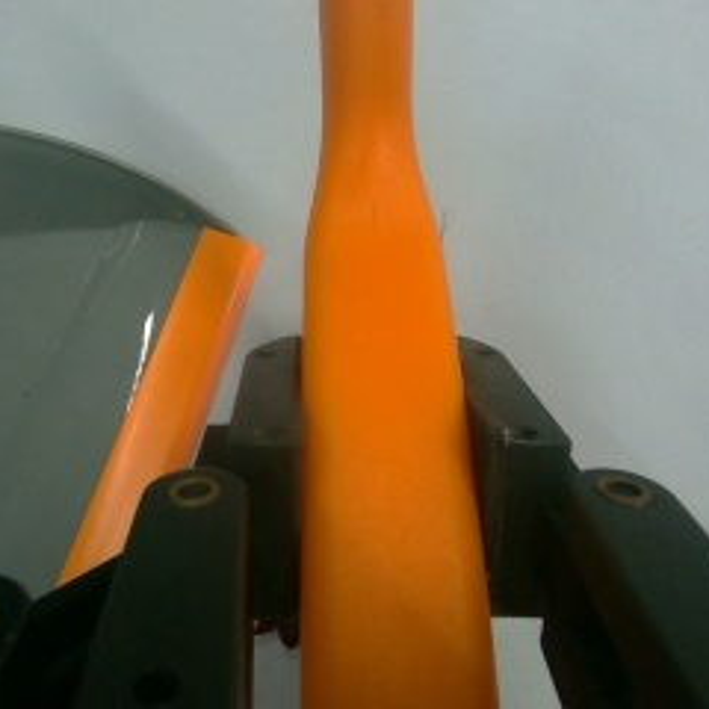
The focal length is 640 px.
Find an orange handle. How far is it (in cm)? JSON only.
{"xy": [394, 577], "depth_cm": 7.3}
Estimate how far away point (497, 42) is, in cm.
21.9
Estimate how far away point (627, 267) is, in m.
0.178
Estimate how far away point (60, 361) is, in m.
0.164
